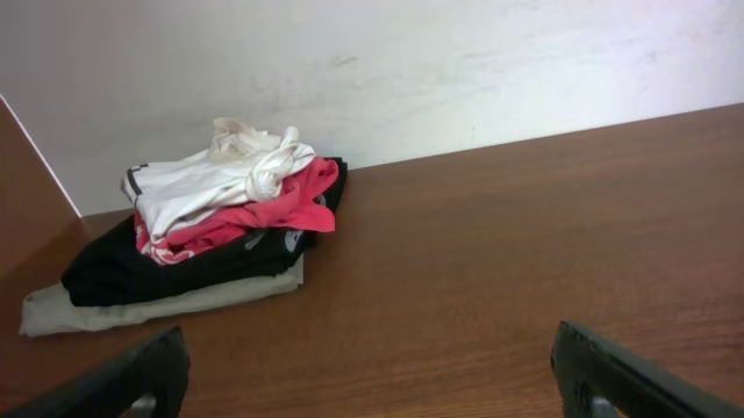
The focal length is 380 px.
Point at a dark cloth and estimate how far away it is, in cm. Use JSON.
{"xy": [112, 276], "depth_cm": 37.9}
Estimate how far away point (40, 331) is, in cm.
38.6
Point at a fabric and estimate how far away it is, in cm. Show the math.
Pixel: (177, 191)
Endpoints: (141, 217), (296, 130)
Apparent span = √((296 - 141)² + (217 - 130)²) = 178 px
True span ≈ 18.4 cm
Distance = focal length × true span / apparent span = 380 × 18.4 / 178 = 39.3 cm
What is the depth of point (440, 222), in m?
0.453
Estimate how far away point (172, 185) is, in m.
0.412
